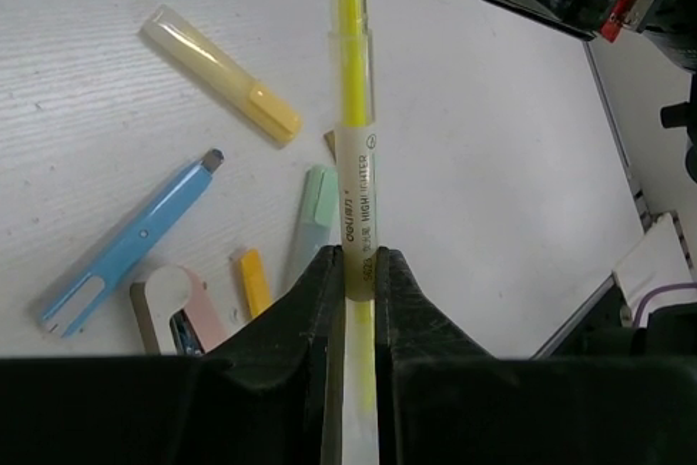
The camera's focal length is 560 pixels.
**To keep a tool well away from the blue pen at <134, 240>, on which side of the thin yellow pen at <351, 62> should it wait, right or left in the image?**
Right

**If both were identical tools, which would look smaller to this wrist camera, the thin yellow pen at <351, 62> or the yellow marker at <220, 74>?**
The yellow marker

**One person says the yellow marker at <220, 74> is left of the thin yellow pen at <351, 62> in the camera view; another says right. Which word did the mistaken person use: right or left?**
Right

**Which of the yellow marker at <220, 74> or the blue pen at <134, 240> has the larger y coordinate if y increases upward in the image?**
The yellow marker

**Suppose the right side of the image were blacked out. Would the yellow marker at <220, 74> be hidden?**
No

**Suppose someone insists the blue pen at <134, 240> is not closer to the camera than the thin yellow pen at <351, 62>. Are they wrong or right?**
Right

